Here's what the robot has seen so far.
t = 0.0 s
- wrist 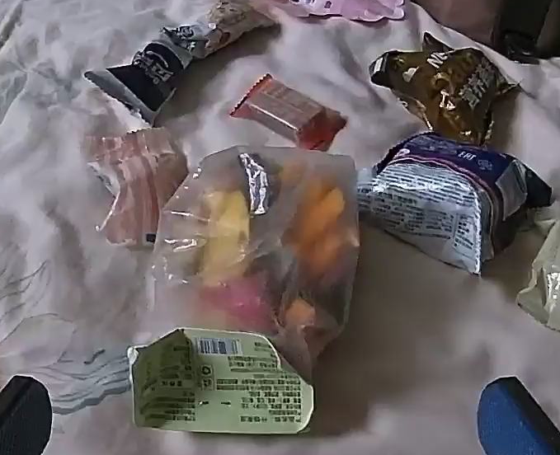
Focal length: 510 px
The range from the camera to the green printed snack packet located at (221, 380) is 17.0 centimeters.
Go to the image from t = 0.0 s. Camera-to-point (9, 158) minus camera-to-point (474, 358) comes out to 6.7 centimeters.
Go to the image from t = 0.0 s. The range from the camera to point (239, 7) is 32.6 centimeters.
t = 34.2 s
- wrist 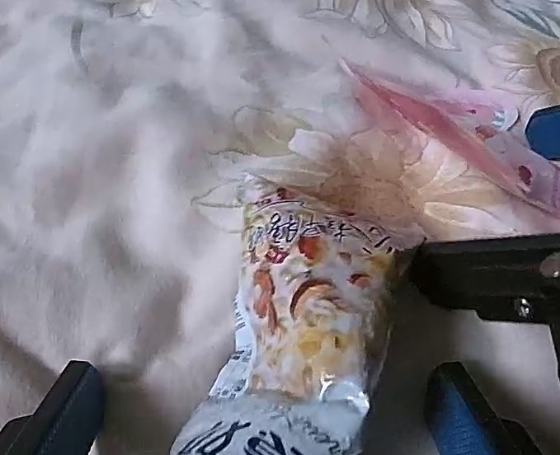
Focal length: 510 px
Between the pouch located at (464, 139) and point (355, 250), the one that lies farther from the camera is the pouch located at (464, 139).
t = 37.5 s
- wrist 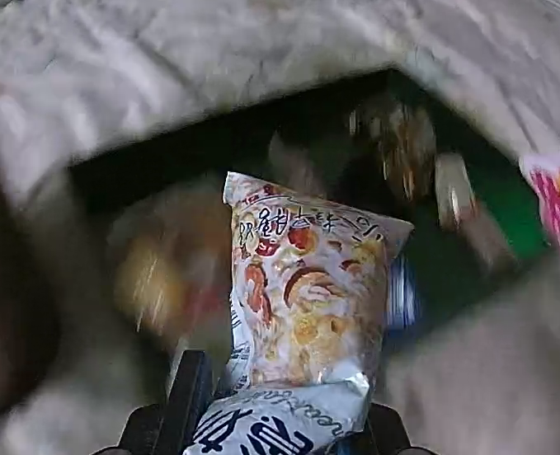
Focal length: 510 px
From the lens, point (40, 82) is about 43.6 centimeters away.
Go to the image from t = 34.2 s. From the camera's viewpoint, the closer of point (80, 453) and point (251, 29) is point (80, 453).
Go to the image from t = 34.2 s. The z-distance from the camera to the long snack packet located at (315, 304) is 9.9 centimeters.
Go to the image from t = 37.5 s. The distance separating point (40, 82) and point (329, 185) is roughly 29.5 centimeters.
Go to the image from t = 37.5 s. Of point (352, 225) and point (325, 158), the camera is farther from point (325, 158).
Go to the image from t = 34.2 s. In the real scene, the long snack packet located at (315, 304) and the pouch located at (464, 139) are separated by 8.2 centimeters, point to point.
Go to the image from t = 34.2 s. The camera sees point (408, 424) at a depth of 10.5 centimeters.
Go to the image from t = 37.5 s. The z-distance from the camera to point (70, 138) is 38.1 centimeters.
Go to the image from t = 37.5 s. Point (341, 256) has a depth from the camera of 10.4 centimeters.
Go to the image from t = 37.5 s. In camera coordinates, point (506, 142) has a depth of 40.9 centimeters.
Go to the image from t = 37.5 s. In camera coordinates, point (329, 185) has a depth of 36.4 centimeters.
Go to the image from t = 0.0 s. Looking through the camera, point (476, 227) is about 20.7 centimeters away.
